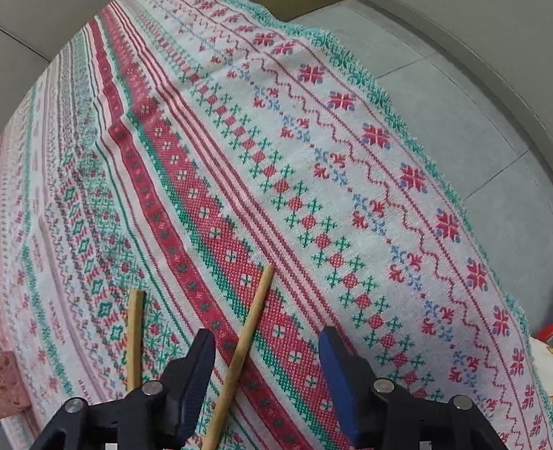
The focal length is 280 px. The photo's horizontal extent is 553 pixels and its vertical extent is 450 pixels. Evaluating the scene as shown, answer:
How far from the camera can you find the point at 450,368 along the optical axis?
0.100 m

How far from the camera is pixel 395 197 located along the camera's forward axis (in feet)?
0.407

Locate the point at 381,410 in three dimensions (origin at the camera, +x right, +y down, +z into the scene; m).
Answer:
(0.032, 0.054, 0.064)

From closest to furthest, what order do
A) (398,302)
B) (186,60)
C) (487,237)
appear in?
1. (398,302)
2. (186,60)
3. (487,237)

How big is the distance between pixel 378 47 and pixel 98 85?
0.587 meters

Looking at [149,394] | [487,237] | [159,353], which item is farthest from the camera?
[487,237]

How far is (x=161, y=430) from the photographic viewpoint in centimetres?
5.7

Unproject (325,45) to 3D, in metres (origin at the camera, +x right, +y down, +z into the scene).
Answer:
(0.031, -0.115, 0.147)

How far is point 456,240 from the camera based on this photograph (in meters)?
0.114

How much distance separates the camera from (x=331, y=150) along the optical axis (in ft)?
0.445

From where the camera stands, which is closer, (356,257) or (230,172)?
(356,257)

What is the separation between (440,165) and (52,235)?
1.836ft

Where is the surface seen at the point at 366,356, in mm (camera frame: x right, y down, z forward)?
(42, 60, 113)

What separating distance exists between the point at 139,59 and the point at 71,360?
0.900 feet

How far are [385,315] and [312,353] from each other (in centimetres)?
3.9

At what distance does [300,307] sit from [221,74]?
15.5 centimetres

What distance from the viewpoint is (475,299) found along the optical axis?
0.104 metres

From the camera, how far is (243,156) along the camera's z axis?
0.488 feet

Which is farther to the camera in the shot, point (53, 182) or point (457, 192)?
point (457, 192)

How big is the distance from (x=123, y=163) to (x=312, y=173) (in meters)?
0.133

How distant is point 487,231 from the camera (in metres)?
0.383

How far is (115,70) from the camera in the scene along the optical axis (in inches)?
8.65

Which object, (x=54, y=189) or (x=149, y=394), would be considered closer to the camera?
(x=149, y=394)
